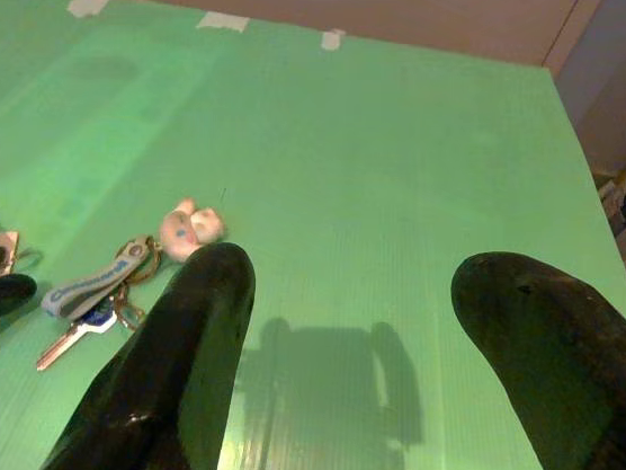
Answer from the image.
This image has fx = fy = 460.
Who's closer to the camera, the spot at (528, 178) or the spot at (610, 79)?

the spot at (528, 178)

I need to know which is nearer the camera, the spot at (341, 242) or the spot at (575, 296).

the spot at (575, 296)

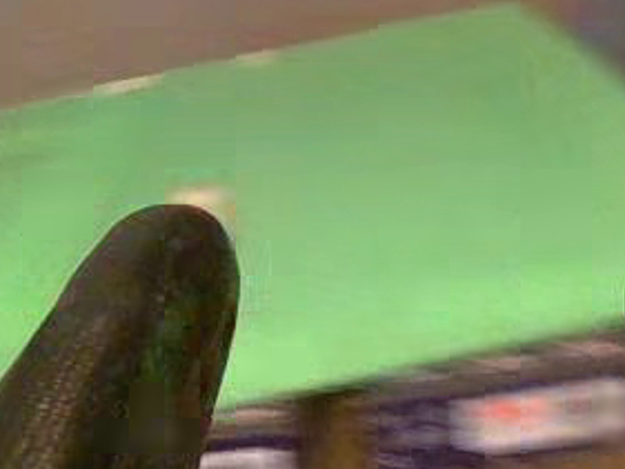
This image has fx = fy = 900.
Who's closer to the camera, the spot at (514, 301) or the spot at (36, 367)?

the spot at (36, 367)

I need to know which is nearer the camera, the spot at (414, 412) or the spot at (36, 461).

the spot at (36, 461)

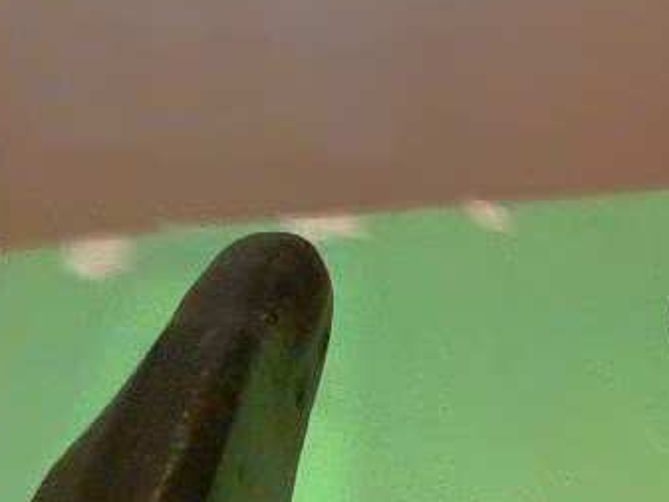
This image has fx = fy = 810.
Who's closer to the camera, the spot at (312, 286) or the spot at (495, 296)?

the spot at (312, 286)

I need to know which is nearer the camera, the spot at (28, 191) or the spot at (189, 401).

the spot at (189, 401)

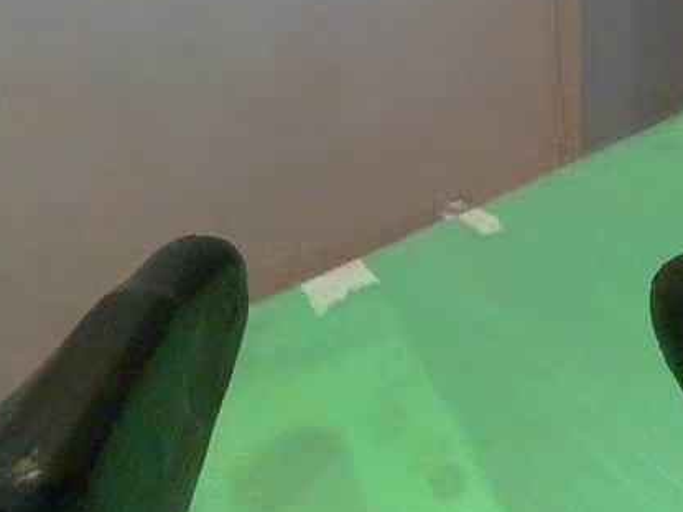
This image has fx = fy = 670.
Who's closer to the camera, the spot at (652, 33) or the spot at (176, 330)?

the spot at (176, 330)

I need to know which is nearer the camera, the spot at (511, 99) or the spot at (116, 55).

the spot at (116, 55)

